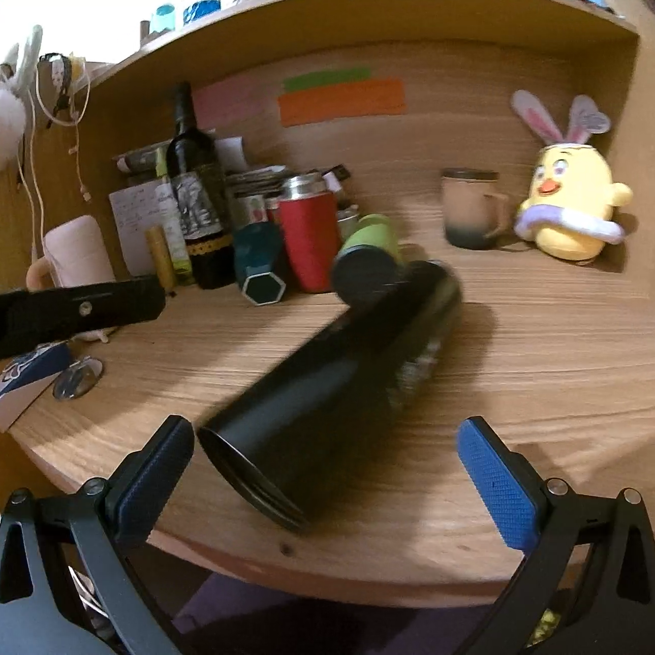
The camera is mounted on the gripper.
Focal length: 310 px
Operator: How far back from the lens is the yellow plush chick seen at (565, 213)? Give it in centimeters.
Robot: 28.0cm.
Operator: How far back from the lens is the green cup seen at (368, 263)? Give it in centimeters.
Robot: 27.0cm.
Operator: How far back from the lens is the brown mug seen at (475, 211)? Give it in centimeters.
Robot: 37.7cm.
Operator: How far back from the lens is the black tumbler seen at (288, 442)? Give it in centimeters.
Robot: 10.7cm.
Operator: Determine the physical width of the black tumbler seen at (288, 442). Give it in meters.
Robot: 0.055m.
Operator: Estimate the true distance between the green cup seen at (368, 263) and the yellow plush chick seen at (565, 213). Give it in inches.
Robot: 10.7in.
